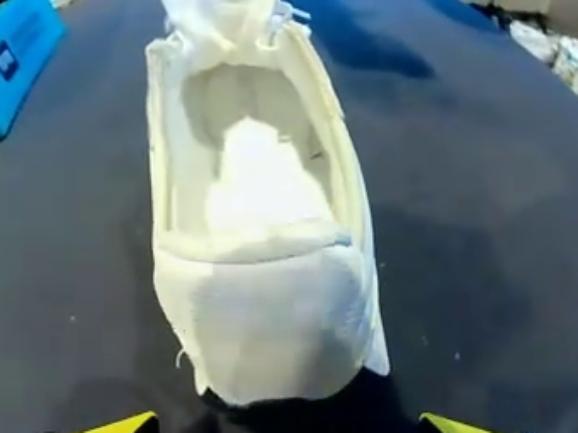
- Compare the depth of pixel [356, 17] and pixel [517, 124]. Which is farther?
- Pixel [356, 17]
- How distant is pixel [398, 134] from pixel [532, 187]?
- Approx. 4.1 inches
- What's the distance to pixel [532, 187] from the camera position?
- Approx. 8.4 inches
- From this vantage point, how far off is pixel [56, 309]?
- Approx. 7.7 inches
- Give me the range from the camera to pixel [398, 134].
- Approx. 9.8 inches
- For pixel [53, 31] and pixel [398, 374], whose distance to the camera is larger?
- Pixel [53, 31]
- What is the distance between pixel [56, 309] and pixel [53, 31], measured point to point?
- Approx. 23.6 inches
